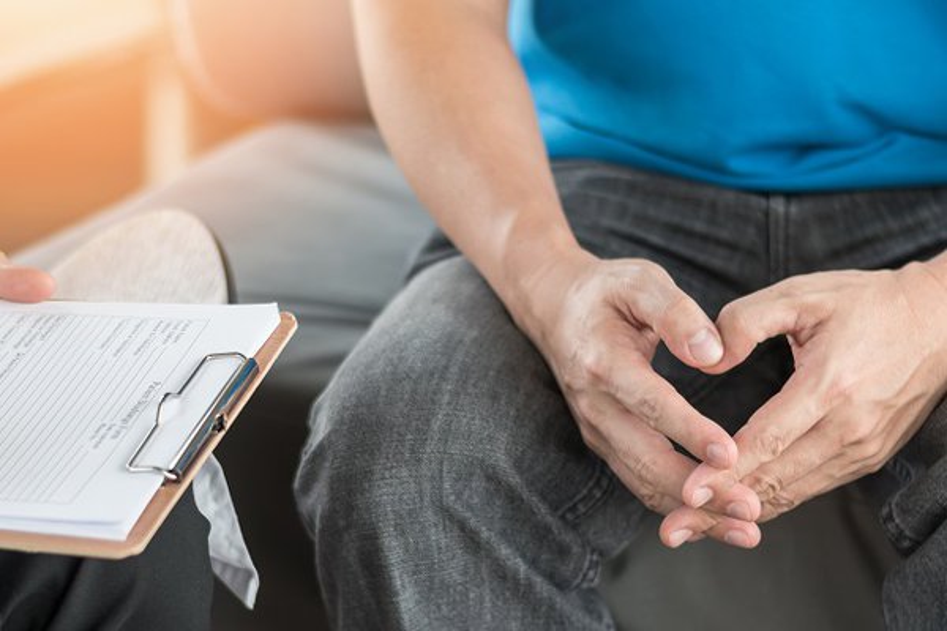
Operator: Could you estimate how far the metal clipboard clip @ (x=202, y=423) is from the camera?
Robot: It's roughly 119.4 centimeters from the lens.
